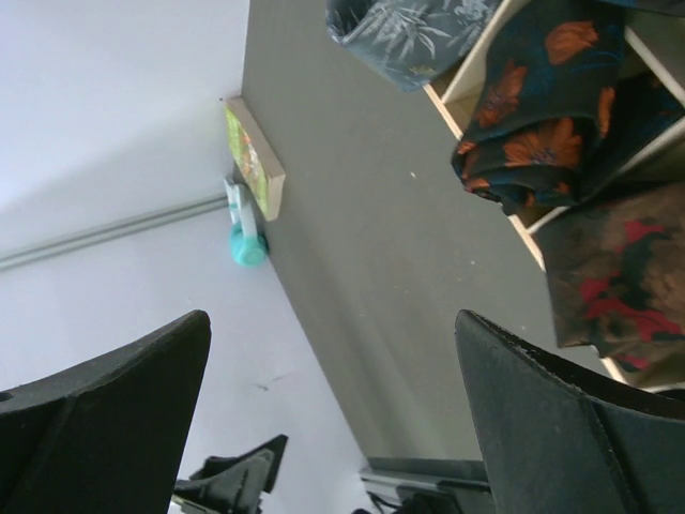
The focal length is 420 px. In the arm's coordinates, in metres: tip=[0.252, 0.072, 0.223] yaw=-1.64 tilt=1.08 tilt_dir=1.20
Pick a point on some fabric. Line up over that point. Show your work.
Fabric: pixel (614, 248)
Going straight down, the gripper lands at: (589, 219)
Error right in the image ≈ 0.018 m
Error up in the image ≈ -0.007 m
Image right, in the arm's axes = (cos(yaw), sin(yaw)) = (cos(-1.64), sin(-1.64)) = (-0.069, -0.998)
Image up, in the arm's axes = (-sin(yaw), cos(yaw)) = (0.998, -0.069)
Move = error right × image right + error up × image up = 0.018 × (-0.069, -0.998) + (-0.007) × (0.998, -0.069) = (-0.008, -0.017) m
Target = tip + move = (0.252, 0.072) + (-0.008, -0.017) = (0.244, 0.055) m
Distance to move = √((-0.008)² + (-0.017)²) = 0.019 m
Lined up to begin with (within 0.02 m)? 0.019 < 0.02, so yes
